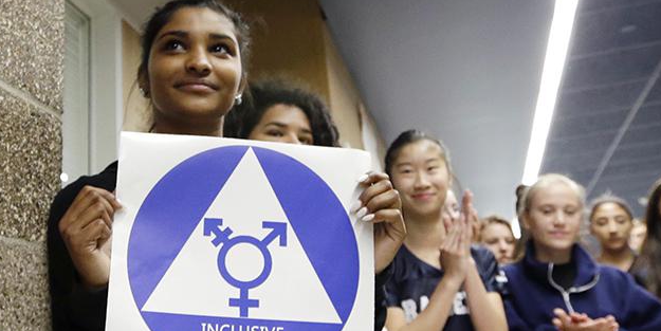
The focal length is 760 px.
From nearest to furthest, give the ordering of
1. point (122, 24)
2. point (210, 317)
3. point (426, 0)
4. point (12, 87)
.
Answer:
point (210, 317)
point (12, 87)
point (122, 24)
point (426, 0)

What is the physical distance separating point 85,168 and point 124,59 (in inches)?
22.9

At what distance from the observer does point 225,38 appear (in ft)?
4.86

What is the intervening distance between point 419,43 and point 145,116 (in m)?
4.05

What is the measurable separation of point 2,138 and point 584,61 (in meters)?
6.18

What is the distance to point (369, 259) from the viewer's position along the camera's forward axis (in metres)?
1.19

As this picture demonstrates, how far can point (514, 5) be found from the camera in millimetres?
5237

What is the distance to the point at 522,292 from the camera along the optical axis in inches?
103

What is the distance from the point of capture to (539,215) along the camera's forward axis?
2.70 m

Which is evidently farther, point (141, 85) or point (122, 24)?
point (122, 24)

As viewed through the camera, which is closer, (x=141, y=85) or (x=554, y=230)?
(x=141, y=85)

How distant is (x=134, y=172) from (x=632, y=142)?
31.3ft

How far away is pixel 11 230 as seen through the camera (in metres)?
1.23

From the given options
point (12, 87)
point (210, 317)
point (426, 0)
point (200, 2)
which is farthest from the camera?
point (426, 0)

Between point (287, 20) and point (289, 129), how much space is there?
342 centimetres

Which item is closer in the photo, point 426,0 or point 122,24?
point 122,24

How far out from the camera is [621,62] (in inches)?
273

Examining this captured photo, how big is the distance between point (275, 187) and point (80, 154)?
253 centimetres

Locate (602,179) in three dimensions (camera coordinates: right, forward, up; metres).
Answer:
(3.88, 11.91, -0.15)

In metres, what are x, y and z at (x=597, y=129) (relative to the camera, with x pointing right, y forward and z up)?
(2.90, 8.98, 0.43)

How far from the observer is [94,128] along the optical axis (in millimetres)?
3487

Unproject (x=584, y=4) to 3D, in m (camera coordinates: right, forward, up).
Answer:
(1.75, 5.57, 1.14)

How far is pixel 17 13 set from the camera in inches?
51.2
